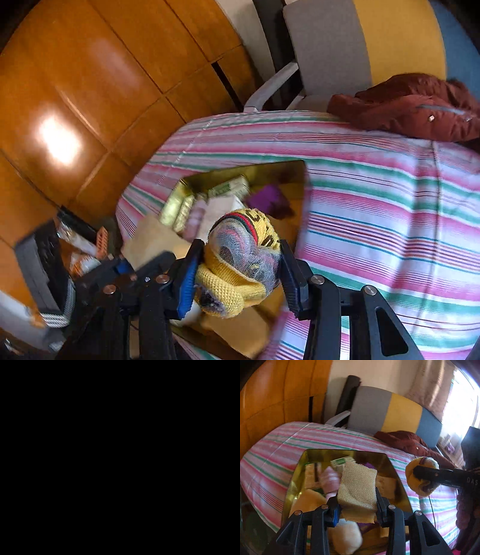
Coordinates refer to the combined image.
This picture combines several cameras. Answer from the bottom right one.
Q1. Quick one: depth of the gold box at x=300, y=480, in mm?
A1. 216 millimetres.

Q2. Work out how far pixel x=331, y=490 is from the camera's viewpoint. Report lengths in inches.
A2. 7.1 inches.

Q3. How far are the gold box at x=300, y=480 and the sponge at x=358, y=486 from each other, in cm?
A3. 19.8 centimetres.

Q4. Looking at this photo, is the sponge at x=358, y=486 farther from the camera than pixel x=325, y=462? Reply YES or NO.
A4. NO.

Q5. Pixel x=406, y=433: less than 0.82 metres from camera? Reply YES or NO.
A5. YES.

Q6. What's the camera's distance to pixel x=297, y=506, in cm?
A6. 12.0 centimetres.

